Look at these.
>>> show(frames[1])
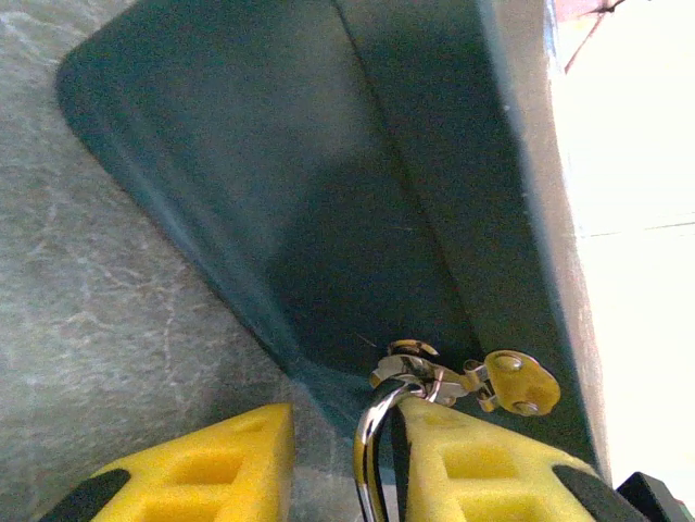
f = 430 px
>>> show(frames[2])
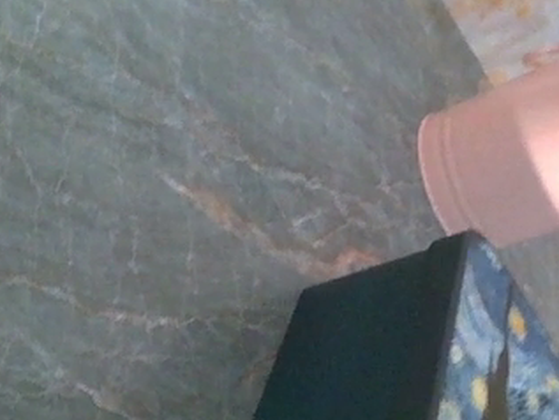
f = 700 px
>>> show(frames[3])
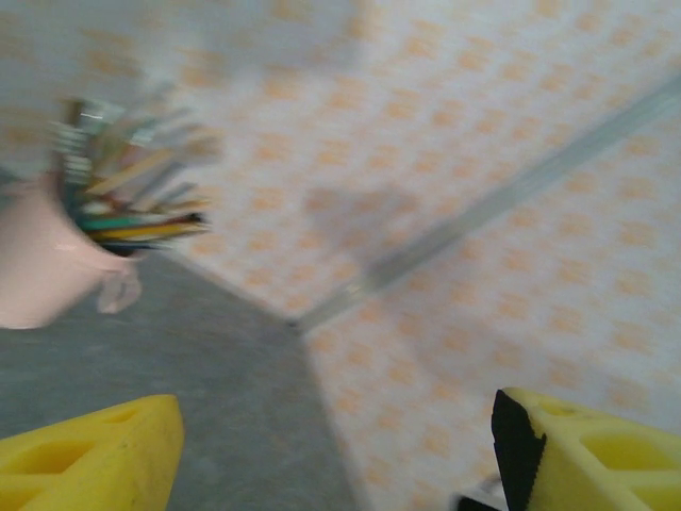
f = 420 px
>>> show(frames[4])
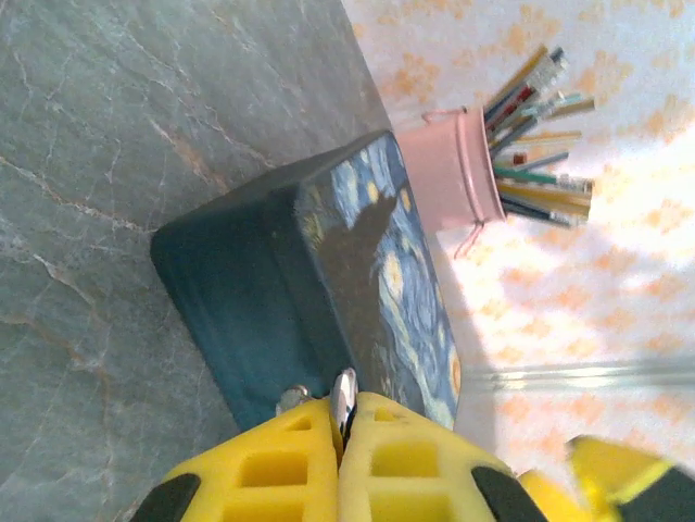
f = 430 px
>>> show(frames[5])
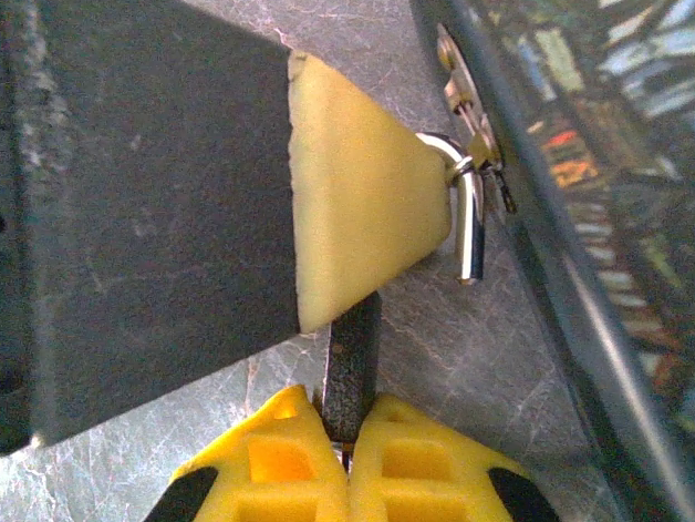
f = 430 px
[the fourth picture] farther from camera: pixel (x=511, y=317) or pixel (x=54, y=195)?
pixel (x=511, y=317)
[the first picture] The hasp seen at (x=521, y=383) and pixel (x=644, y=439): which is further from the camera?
pixel (x=644, y=439)
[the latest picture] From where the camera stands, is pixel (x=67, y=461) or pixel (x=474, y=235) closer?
pixel (x=474, y=235)
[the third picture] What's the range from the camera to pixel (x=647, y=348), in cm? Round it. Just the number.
66
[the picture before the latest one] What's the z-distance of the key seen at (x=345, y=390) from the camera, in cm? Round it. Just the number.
9
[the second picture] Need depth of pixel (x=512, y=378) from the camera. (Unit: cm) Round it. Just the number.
22
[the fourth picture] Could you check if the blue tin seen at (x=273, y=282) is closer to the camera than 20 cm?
Yes.
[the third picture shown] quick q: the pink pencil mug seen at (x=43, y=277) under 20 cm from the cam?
No.
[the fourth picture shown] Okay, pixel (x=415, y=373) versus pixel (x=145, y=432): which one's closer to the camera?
pixel (x=145, y=432)
